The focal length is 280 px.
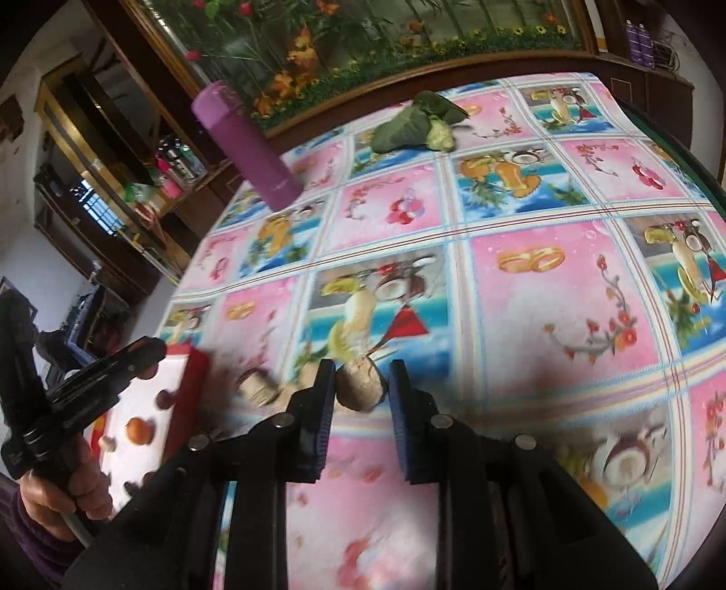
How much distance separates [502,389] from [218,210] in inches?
64.18

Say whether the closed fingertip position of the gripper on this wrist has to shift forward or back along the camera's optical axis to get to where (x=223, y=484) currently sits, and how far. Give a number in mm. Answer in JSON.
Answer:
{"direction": "back", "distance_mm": 70}

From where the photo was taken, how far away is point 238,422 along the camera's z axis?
0.680ft

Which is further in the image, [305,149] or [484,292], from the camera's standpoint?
[305,149]

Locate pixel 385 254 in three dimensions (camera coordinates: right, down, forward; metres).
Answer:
(0.023, -0.040, 0.245)

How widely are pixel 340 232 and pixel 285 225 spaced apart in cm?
11.2

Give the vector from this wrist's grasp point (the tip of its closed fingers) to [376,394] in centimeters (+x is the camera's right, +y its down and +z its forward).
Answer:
(0.6, 0.4, -1.5)

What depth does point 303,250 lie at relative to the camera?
310 millimetres

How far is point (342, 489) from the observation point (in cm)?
14.3

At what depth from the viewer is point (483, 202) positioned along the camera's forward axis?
22.9 centimetres

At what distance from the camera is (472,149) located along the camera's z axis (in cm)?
29.2

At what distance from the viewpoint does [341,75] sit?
94.0 centimetres

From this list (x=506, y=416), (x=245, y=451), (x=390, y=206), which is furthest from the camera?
(x=390, y=206)

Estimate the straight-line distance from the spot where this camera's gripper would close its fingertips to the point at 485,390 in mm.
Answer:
75

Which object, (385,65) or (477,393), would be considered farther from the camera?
(385,65)

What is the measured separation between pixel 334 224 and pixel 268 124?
4.006ft

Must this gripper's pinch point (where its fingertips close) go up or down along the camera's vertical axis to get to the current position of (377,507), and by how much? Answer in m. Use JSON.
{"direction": "down", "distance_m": 0.083}

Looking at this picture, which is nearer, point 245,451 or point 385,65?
point 245,451

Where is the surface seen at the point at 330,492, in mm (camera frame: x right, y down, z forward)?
(-18, 121, 144)

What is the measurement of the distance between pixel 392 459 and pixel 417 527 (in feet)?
0.149

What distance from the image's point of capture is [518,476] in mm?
51

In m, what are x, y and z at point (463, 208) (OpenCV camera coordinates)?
(0.096, -0.084, 0.236)

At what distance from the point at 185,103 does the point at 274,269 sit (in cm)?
161.8

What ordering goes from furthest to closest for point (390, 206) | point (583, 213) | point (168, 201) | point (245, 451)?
point (168, 201) → point (390, 206) → point (583, 213) → point (245, 451)

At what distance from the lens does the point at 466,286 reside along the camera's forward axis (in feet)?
0.622

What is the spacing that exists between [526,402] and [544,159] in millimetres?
256

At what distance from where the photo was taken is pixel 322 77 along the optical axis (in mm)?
950
